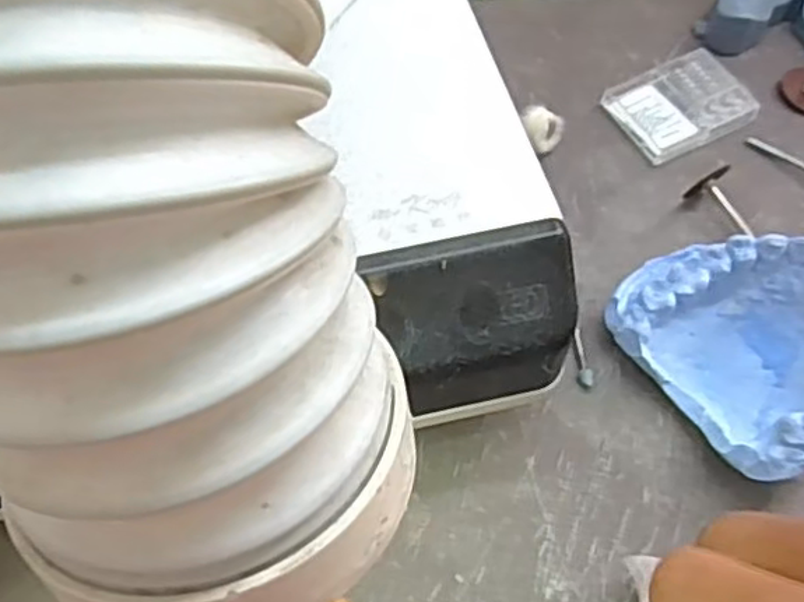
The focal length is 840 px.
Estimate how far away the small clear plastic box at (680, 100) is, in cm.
30.2
